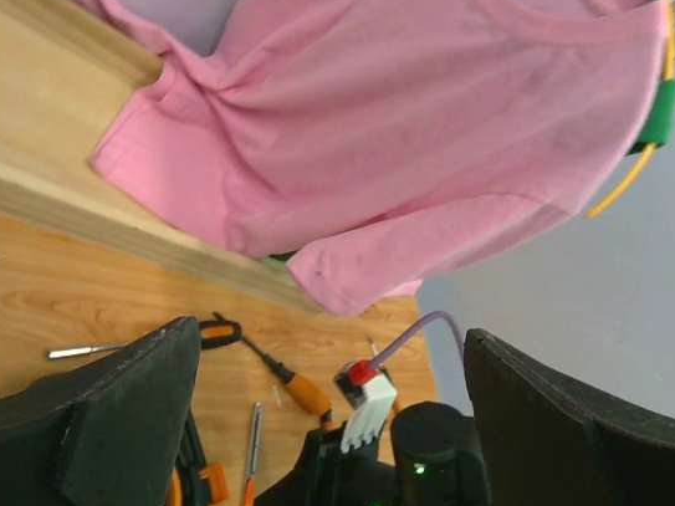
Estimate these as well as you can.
Any idea how far point 336,72 is from point 206,346? In millimeters, please. Tell me briefly. The distance is about 308 mm.
Given 200 mm, is point 206,346 nearer the camera than that? Return a boolean. false
What depth does the camera see point 336,72 at? In millimeters, please. Tell me briefly. Approximately 484 mm.
Estimate the distance between the camera and point 578,59. In millimeters, please. Tell me briefly. Maybe 347 mm.
How far into the scene is point 323,502, counting from the camera? In millimeters, please. Tell me briefly. Close to 402 mm.
Distance of point 339,320 from camera < 300 mm? Return a boolean. false
